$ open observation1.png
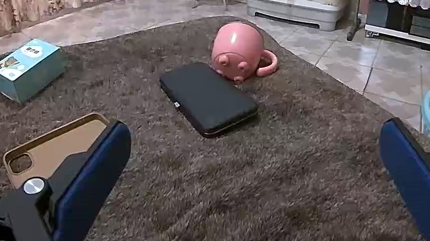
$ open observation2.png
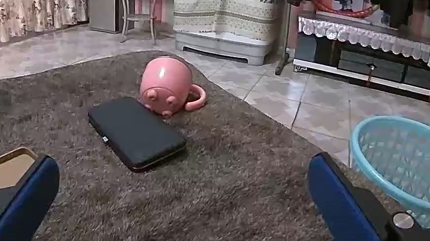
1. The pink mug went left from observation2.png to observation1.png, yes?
No.
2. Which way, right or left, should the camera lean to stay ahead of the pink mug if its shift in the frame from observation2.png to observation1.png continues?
Right.
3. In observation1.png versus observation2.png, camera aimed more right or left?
Left.
